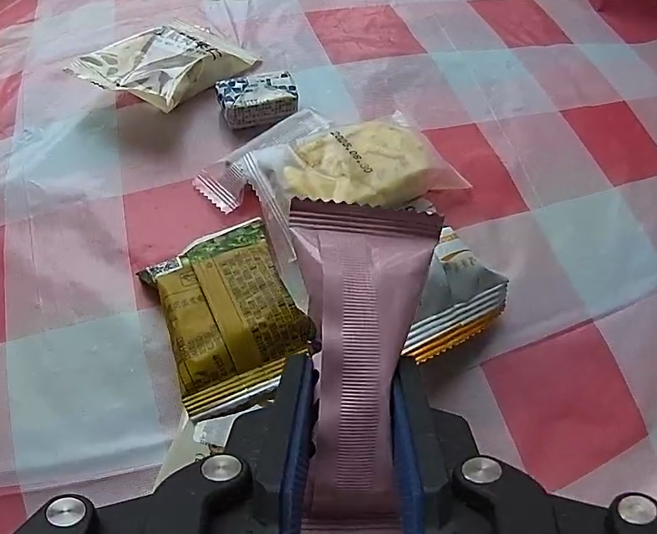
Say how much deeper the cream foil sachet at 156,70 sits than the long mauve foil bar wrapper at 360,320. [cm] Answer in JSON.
{"value_cm": 10.8}
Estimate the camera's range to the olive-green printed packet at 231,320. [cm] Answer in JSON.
{"value_cm": 15.9}
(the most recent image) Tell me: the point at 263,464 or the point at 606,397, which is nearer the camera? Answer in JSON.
{"value": "point at 263,464"}
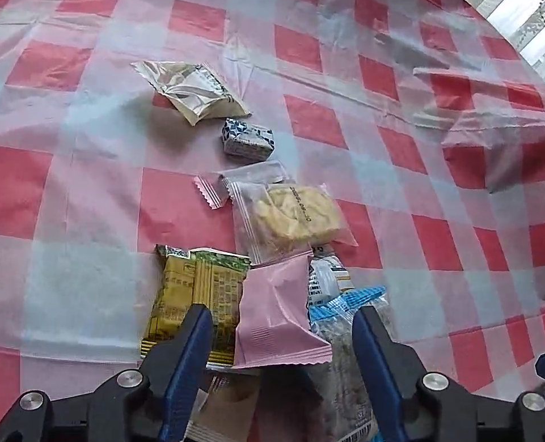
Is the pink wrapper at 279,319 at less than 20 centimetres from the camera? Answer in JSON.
{"value": true}
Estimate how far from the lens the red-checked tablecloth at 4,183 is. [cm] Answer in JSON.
{"value_cm": 14.9}
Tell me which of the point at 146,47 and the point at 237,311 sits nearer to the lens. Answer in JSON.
{"value": "point at 237,311"}
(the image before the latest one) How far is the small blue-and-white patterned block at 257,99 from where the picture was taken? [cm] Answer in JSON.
{"value_cm": 21.8}
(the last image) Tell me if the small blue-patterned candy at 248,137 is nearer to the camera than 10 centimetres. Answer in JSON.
{"value": false}
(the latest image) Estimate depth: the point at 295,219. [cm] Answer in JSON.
{"value_cm": 20.3}
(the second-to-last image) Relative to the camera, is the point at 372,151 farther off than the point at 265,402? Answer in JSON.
{"value": true}
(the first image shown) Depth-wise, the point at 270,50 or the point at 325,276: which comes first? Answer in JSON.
{"value": "point at 325,276"}
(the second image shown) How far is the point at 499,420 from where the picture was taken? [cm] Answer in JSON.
{"value_cm": 6.0}
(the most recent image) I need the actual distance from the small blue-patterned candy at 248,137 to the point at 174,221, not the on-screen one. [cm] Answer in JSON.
{"value_cm": 7.7}
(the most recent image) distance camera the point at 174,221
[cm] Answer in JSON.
{"value_cm": 18.9}
